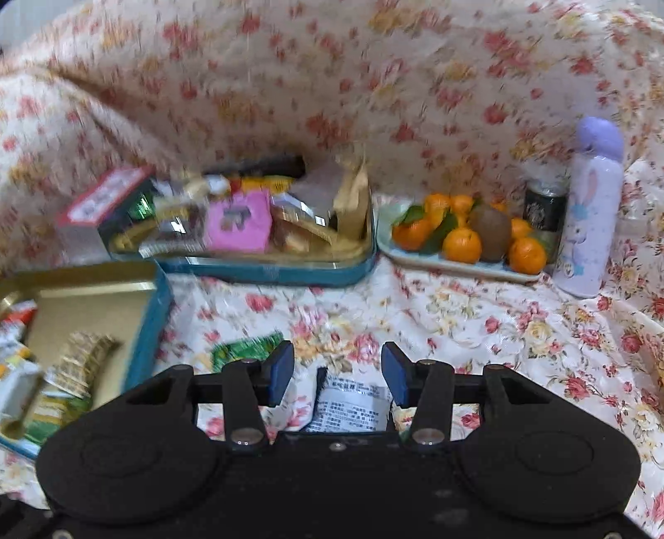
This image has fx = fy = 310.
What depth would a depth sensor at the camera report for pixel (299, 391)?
7.7 in.
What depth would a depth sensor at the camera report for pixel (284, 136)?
14.7 in.
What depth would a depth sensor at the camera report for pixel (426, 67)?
10.6 in.
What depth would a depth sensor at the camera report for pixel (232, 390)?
2.9 in.
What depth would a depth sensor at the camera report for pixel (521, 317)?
9.4 in.
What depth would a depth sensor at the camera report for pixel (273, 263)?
10.5 in.
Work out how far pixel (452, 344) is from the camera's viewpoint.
8.9 in.
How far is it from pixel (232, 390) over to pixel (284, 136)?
14.5 in.
